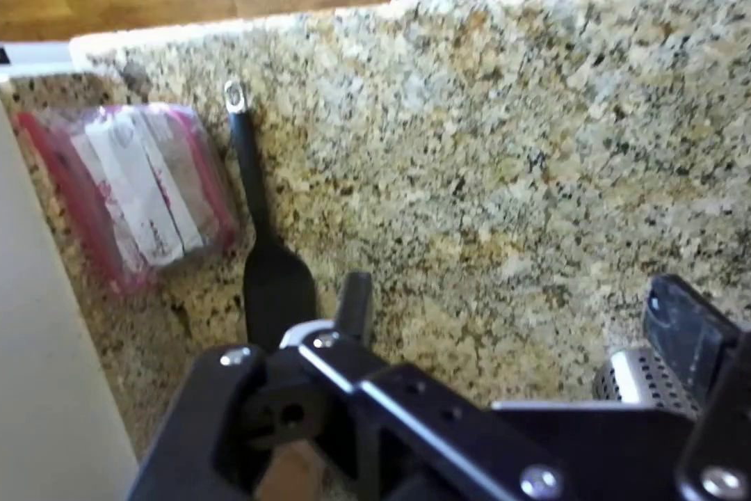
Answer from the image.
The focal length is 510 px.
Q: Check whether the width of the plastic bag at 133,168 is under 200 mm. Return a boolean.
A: true
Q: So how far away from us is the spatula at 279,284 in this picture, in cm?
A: 63.1 cm
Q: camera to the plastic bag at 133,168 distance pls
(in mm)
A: 525 mm
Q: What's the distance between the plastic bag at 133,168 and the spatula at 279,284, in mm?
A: 204 mm
